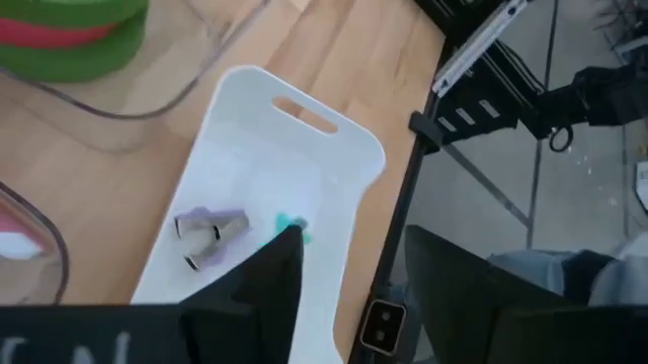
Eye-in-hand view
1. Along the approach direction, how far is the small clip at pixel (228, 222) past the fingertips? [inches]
roughly 5.6 in
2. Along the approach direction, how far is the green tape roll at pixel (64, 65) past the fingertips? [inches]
roughly 5.0 in
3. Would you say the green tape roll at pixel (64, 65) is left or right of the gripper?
left
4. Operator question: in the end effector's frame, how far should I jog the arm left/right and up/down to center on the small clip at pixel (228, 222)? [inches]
left 3.5 in, down 2.5 in
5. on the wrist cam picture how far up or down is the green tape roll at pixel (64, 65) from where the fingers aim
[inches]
up 2.2 in
